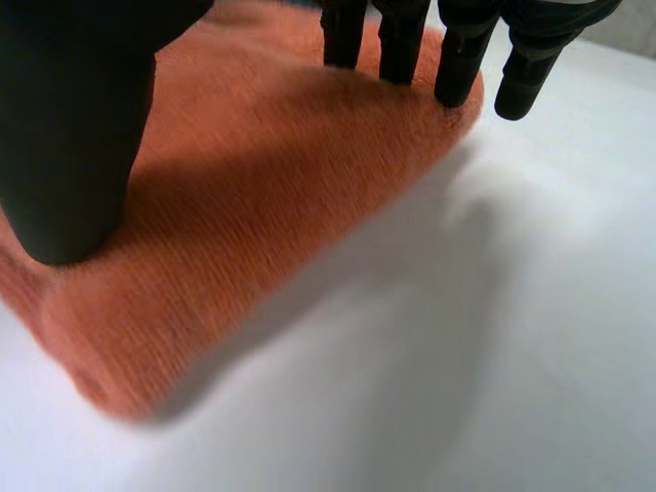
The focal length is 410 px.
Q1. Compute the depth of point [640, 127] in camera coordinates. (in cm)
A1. 29.8 cm, roughly.

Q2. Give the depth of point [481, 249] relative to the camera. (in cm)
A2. Roughly 18.9 cm.

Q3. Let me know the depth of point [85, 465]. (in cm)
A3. About 13.1 cm from the camera.

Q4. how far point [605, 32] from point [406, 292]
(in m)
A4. roughly 0.561 m

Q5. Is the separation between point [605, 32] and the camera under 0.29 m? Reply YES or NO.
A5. NO

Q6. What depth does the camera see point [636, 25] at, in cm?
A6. Roughly 49.5 cm.

